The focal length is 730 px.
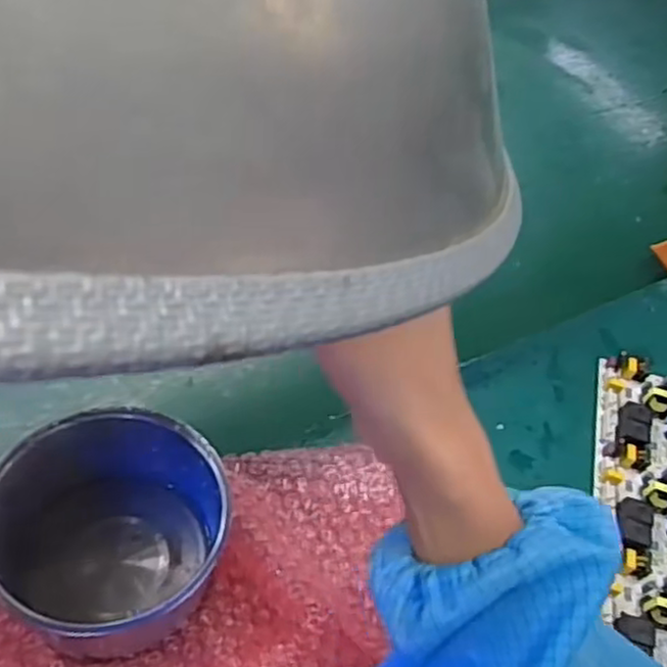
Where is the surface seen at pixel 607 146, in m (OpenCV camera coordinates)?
(0.304, -0.207, 0.810)

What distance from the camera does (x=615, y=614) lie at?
44.2 centimetres

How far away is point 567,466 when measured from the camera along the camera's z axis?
0.507m

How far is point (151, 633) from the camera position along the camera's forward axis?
38.7 centimetres

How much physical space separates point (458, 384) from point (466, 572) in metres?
0.070

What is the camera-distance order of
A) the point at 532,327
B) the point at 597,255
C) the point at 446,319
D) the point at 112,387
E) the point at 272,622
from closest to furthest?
the point at 446,319 → the point at 272,622 → the point at 112,387 → the point at 532,327 → the point at 597,255

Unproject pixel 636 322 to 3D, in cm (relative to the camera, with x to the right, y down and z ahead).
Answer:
(24.7, -0.9, 59.0)

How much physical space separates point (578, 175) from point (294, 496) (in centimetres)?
52.1

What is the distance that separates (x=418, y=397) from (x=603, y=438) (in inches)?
11.69

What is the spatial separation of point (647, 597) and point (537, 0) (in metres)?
0.881

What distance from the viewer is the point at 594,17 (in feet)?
3.340

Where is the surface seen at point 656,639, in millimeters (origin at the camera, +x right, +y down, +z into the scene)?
(199, 189, 443)

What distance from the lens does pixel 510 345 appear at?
547 mm

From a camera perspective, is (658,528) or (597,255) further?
(597,255)

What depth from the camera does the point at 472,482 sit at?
273mm

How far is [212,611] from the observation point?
40.2cm

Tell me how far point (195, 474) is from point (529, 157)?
558 millimetres

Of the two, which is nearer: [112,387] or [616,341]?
[112,387]

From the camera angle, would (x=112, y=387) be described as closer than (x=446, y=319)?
No

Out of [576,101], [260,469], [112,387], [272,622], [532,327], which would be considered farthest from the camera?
[576,101]

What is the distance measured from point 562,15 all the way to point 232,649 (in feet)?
3.137

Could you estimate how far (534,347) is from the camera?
0.550 m

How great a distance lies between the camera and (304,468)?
457mm
